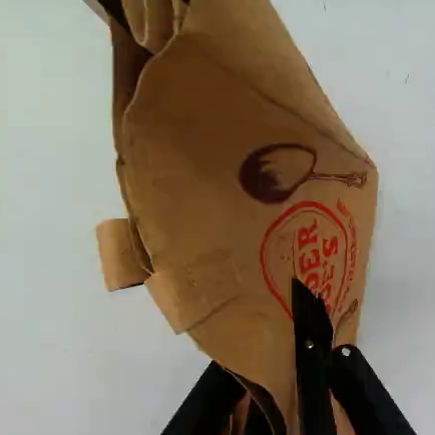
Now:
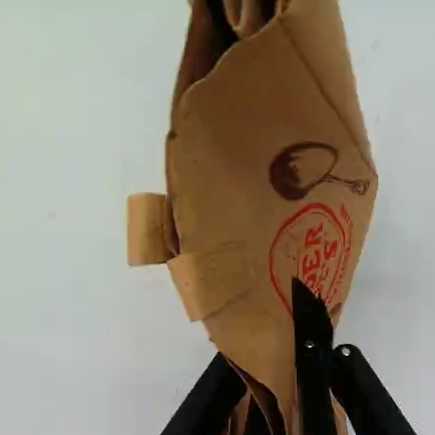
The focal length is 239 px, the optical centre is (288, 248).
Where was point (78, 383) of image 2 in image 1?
[34, 409]
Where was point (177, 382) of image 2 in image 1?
[152, 411]
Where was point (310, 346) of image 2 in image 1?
on the gripper
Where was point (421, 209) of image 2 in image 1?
out of view
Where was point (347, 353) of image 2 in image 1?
on the gripper
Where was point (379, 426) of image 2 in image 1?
on the gripper
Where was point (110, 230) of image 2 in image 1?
[62, 222]
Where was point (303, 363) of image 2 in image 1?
on the gripper
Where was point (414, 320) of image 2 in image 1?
out of view
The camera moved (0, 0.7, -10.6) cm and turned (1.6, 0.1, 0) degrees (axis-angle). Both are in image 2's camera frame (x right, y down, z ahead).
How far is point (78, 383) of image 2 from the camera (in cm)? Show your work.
Same point in image 1: (34, 409)
Lens distortion: too large to triangulate
Depth by eye ≈ 49.9 cm
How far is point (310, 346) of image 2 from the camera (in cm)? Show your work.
Same point in image 1: it moves with the camera, so can't triangulate
Depth by eye ≈ 12.7 cm
